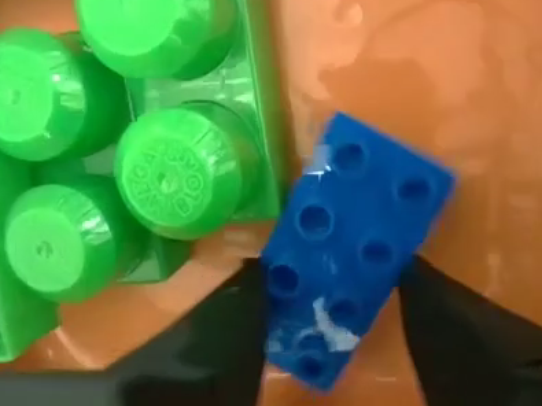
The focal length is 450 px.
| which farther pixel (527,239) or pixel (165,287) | pixel (165,287) |
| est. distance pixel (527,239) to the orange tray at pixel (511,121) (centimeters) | 2.7 |
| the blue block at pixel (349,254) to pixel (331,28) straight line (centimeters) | 5.1 |
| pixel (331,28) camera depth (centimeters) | 10.0 |
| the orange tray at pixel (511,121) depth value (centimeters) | 9.6 |
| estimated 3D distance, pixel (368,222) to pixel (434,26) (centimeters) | 4.6 |
